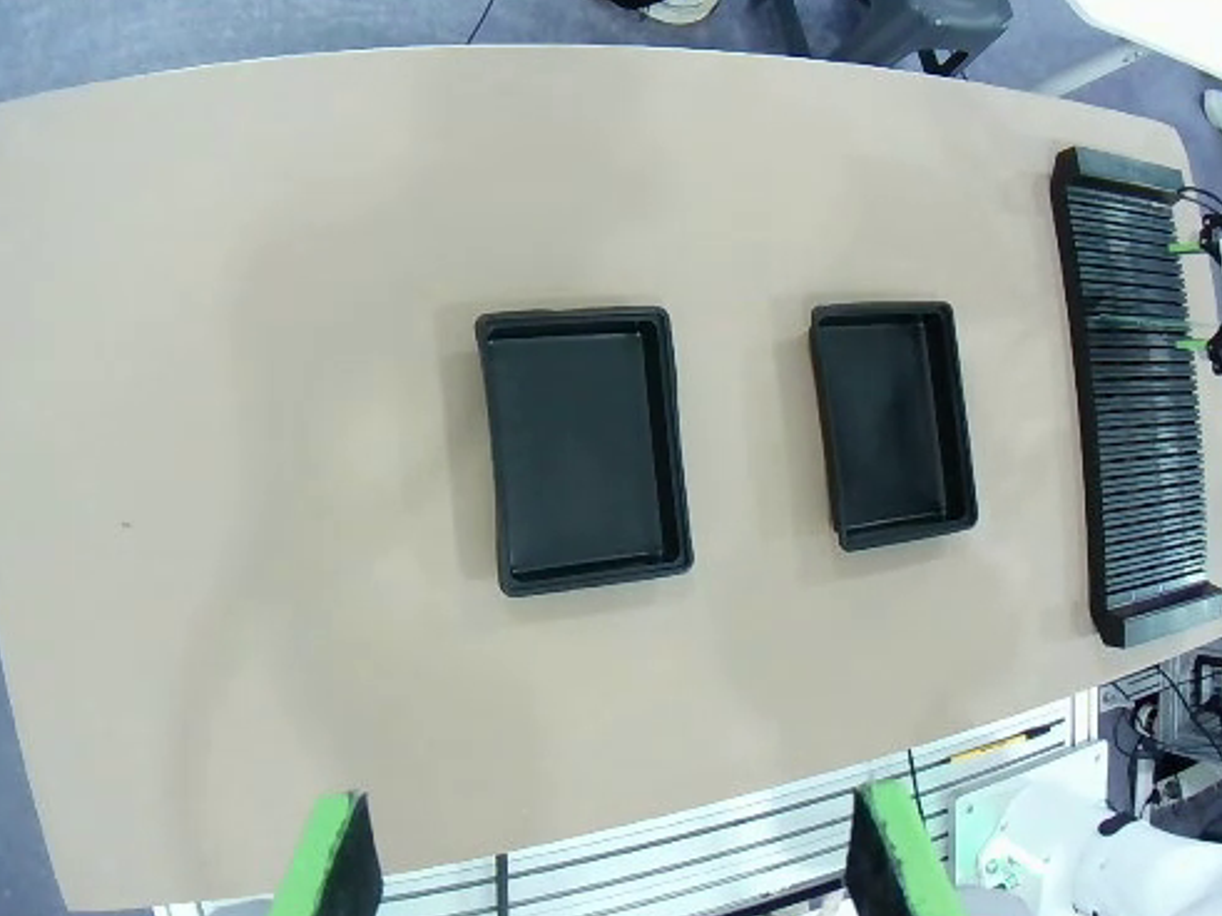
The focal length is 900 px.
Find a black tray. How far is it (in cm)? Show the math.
Pixel: (581, 406)
Edge pixels: (572, 312), (597, 584)
Size in the image = sqrt((597 - 572)^2 + (584 - 312)^2) = 273 px
True size ≈ 18.9 cm
Distance from the camera = focal length * true size / size in the image = 900 * 18.9 / 273 = 62.3 cm
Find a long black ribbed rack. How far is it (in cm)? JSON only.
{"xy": [1151, 588], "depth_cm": 78.7}
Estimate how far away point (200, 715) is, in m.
0.563
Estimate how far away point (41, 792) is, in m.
0.528
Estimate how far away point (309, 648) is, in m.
0.585
